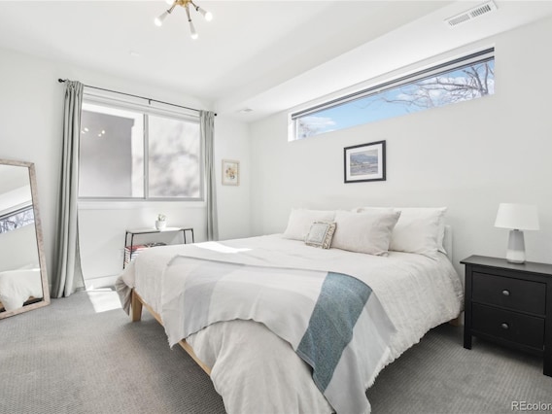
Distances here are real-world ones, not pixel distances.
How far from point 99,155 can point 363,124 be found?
3.35 m

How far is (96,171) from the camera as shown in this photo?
12.4ft

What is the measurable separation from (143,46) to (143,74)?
69 cm

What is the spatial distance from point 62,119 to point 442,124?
4016 mm

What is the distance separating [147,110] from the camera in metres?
3.95

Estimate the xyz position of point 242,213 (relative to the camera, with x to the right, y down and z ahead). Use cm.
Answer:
(-57, 10, 492)

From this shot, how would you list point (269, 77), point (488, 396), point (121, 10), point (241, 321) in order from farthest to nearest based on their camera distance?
point (269, 77) > point (121, 10) > point (488, 396) > point (241, 321)

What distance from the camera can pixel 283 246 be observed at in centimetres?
280

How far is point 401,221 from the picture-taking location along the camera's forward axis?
2.67m

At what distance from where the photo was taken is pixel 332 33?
2746 mm

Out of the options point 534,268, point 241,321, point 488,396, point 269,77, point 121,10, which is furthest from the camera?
point 269,77

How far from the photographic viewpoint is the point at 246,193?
4982mm

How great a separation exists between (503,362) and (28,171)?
4459 millimetres

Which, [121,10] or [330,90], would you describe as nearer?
[121,10]

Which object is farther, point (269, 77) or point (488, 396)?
point (269, 77)

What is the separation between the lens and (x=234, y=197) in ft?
15.9

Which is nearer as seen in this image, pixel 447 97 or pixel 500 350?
pixel 500 350

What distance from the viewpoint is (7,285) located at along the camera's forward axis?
107 inches

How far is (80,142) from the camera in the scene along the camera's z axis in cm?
353

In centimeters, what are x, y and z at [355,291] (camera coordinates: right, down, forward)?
(41, 44, 156)

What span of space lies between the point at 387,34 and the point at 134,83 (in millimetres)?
3101

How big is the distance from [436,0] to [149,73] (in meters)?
3.06

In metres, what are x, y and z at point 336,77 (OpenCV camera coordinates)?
(0.65, -1.40, 3.23)
